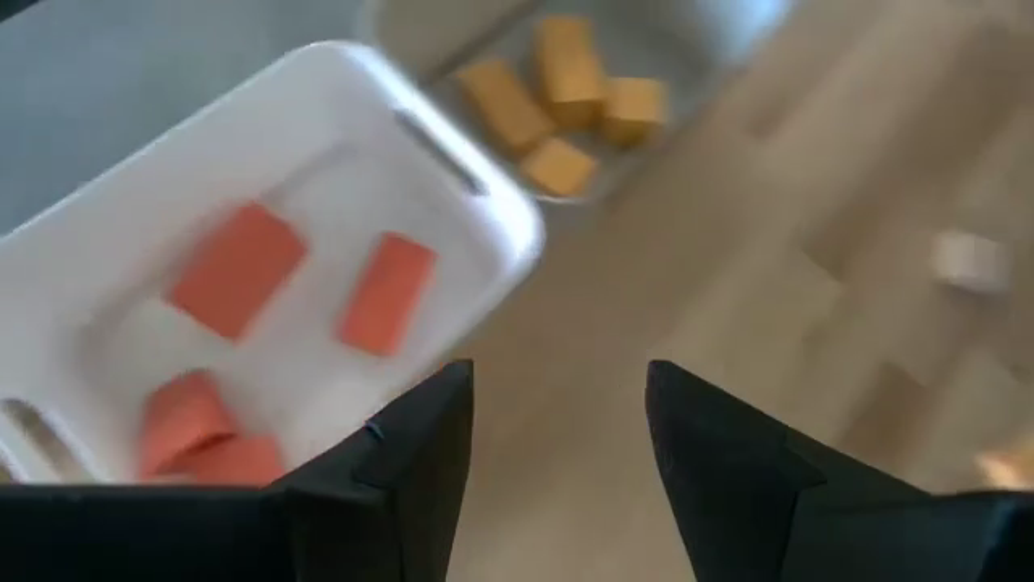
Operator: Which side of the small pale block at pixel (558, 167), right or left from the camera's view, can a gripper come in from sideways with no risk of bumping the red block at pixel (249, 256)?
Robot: Right
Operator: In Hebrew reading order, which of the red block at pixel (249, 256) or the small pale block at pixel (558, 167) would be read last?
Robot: The red block
